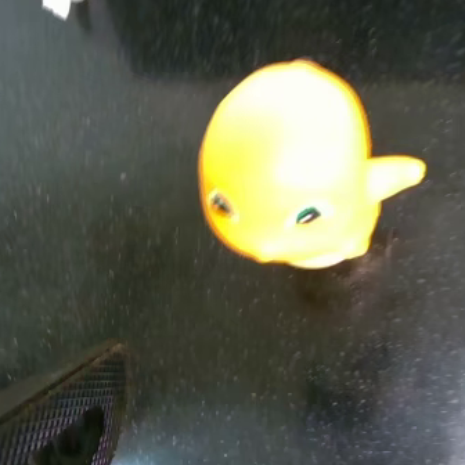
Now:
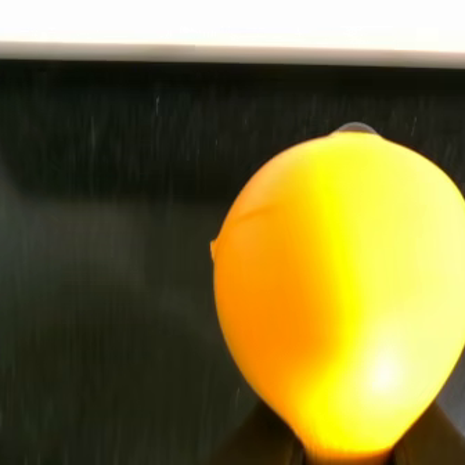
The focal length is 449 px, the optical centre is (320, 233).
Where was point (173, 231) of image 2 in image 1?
hidden
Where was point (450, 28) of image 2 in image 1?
out of view
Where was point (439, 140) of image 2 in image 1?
out of view
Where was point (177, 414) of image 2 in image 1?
hidden
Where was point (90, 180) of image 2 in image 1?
[192, 46]
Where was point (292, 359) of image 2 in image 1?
moved
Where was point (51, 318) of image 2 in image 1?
[165, 146]
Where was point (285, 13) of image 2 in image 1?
out of view
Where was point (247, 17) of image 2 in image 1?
out of view
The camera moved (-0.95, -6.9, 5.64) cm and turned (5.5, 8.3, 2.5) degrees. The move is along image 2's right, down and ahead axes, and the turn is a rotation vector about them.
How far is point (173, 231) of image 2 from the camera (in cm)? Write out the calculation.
In image 1: hidden, so can't triangulate
Estimated depth ≈ 25.1 cm
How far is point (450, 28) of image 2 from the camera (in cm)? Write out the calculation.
In image 1: out of view, so can't triangulate
Estimated depth ≈ 18.9 cm
